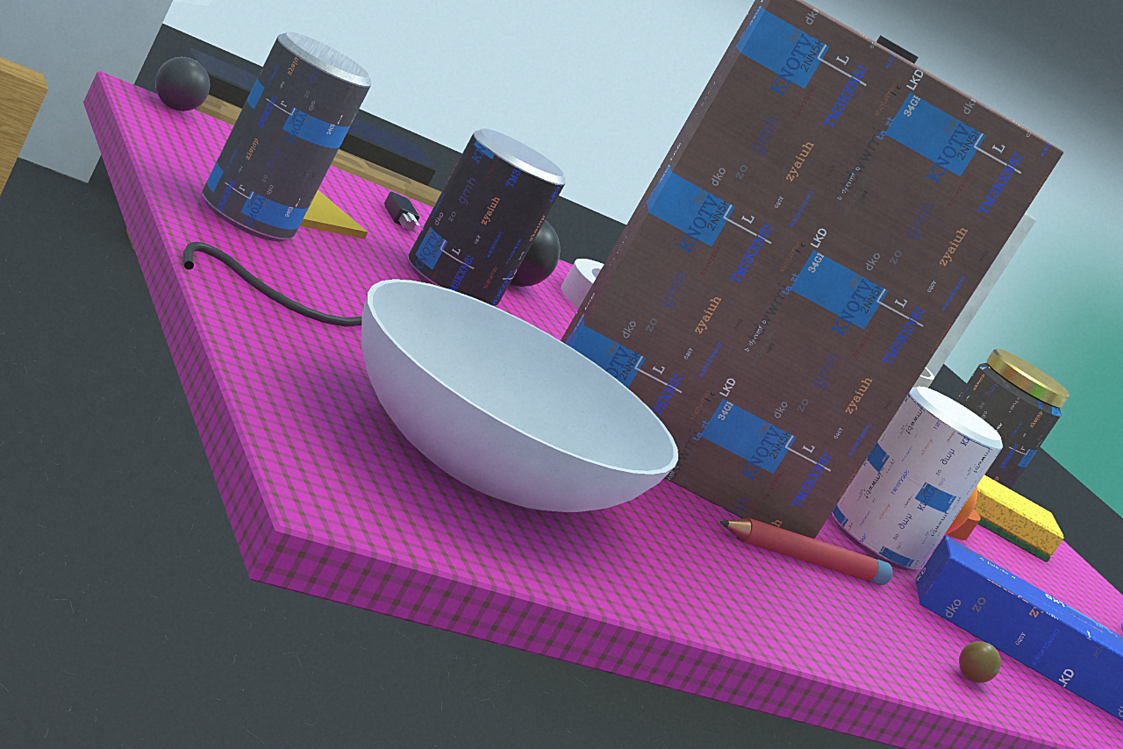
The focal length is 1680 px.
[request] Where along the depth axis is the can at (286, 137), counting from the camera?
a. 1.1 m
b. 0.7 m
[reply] a
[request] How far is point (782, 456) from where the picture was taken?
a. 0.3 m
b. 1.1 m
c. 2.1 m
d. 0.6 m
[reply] b
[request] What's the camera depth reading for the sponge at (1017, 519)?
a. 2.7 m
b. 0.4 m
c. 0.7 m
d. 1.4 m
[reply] d
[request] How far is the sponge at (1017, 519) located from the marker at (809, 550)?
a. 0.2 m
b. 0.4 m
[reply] b
